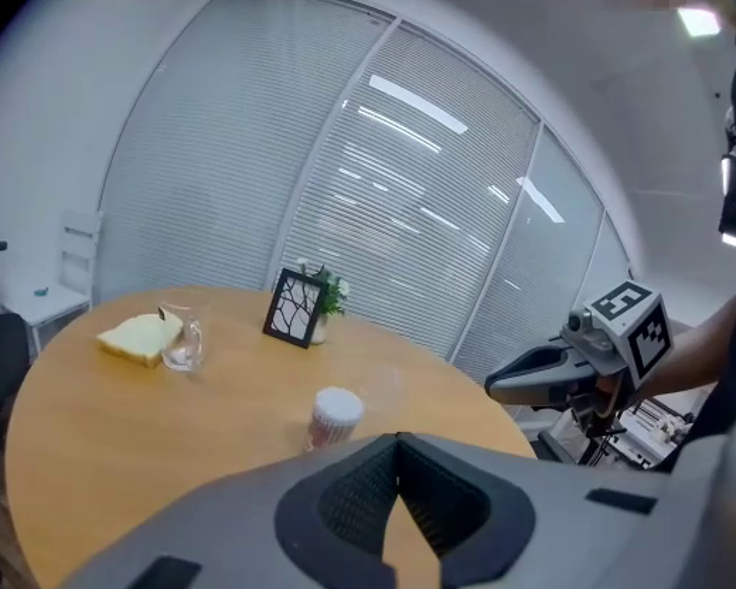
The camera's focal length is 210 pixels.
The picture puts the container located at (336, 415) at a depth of 18.9 cm.
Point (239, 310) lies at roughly 55.1 cm from the camera.
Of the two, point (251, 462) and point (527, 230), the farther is point (527, 230).
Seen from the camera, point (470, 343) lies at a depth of 120.8 cm.
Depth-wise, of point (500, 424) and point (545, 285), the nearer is point (500, 424).
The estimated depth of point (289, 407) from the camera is 27.1 cm.
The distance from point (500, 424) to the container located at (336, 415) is 42.7 cm.
